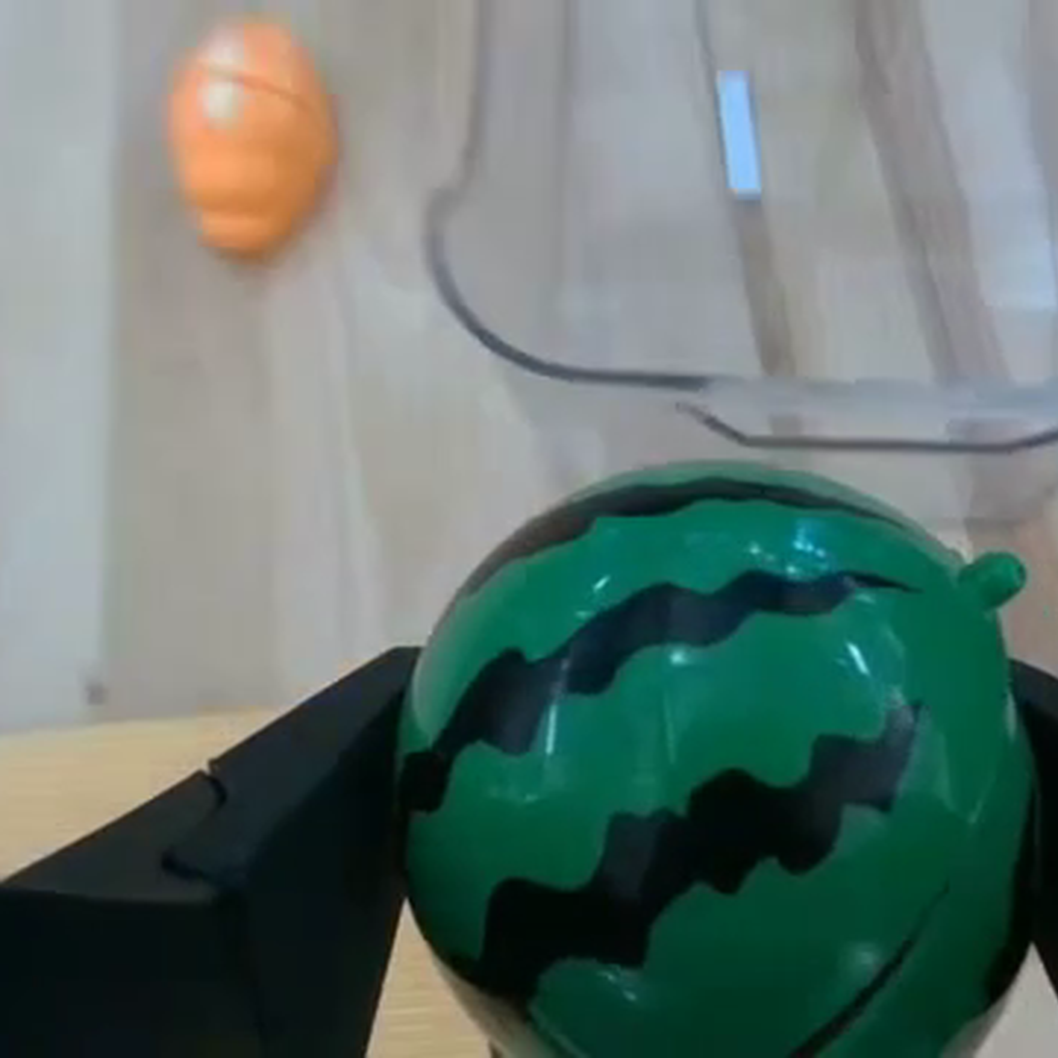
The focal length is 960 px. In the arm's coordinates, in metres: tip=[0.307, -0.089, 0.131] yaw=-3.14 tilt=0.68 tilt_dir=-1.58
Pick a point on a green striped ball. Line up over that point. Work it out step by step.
Green striped ball: pixel (715, 771)
Where the gripper would land: (715, 703)
Error right in the picture ≈ -0.004 m
Error up in the picture ≈ -0.011 m
Picture right, in the arm's axes = (cos(yaw), sin(yaw)) = (cos(-3.14), sin(-3.14)) = (-1.000, -0.002)
Picture up, in the arm's axes = (-sin(yaw), cos(yaw)) = (0.002, -1.000)
Move = error right × picture right + error up × picture up = -0.004 × (-1.000, -0.002) + (-0.011) × (0.002, -1.000) = (0.004, 0.011) m
Goal = tip + move = (0.307, -0.089) + (0.004, 0.011) = (0.311, -0.078) m
Distance to move = √(0.004² + 0.011²) = 0.012 m
Lined up before the move (within 0.02 m)? 0.012 < 0.02, so yes
